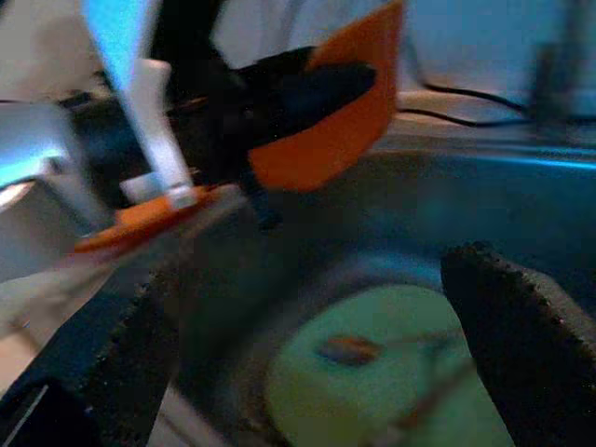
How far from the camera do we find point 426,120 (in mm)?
470

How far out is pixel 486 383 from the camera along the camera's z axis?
8.3 centimetres

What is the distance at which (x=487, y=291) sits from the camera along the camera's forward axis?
0.270 ft

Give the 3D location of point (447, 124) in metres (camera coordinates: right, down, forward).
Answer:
(0.182, -0.117, 0.455)

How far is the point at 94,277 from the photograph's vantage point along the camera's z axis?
0.31 meters

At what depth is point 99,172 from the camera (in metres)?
0.14

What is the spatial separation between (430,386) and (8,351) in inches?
13.23

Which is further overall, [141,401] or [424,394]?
[424,394]

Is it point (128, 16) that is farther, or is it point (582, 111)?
point (582, 111)

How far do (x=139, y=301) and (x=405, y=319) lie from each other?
0.39m

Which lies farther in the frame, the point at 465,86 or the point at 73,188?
the point at 465,86

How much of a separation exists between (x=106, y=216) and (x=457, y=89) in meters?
0.44

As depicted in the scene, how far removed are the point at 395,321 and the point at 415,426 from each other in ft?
0.39

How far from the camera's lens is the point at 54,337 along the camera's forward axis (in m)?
0.06

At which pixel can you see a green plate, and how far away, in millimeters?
[372, 372], 364 millimeters

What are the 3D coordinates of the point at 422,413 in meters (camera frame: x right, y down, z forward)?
(0.108, 0.166, 0.322)

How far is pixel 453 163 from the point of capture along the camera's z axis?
40.3 centimetres

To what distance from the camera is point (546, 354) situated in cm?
6.6
